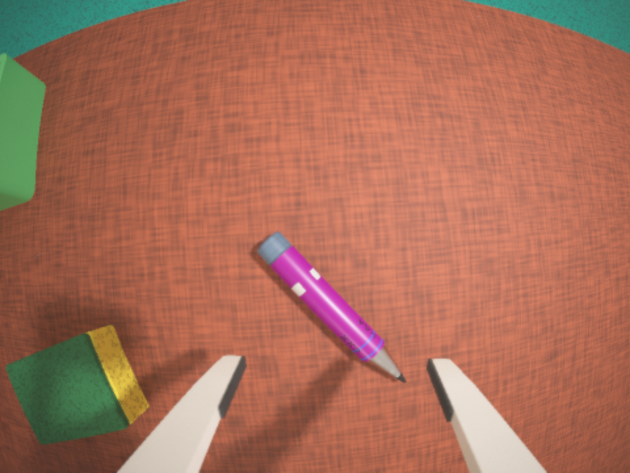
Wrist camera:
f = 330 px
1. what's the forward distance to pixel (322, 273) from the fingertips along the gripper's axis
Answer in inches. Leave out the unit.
2.6
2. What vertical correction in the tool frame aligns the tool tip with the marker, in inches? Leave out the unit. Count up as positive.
0.2
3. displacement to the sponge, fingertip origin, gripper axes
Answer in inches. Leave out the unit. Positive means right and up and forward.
[-5.7, -1.4, 0.0]
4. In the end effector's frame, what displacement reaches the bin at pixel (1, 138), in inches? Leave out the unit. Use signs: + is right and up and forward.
[-8.6, 4.3, 1.2]
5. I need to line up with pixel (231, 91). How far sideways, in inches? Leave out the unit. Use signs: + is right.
-2.6
